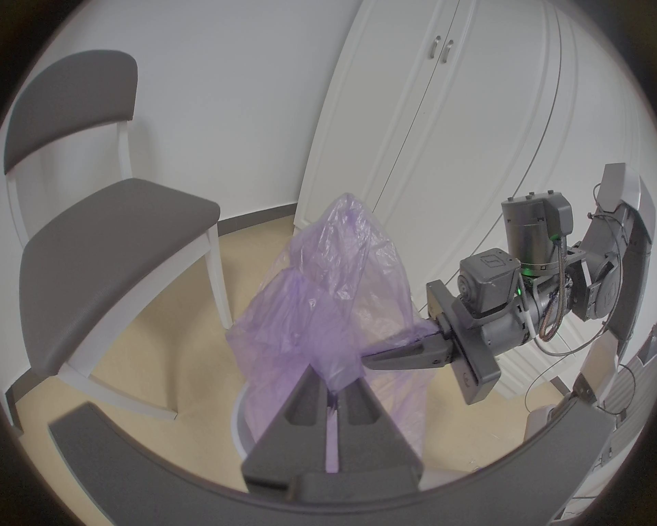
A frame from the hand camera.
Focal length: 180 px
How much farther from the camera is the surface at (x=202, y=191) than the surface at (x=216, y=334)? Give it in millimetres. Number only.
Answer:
143
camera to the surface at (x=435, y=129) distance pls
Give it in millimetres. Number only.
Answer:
439
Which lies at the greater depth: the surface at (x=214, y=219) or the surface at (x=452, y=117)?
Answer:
surface at (x=452, y=117)
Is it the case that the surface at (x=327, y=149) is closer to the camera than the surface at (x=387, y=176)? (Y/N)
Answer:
N.
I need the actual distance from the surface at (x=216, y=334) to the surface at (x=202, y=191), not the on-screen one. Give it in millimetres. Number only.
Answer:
598
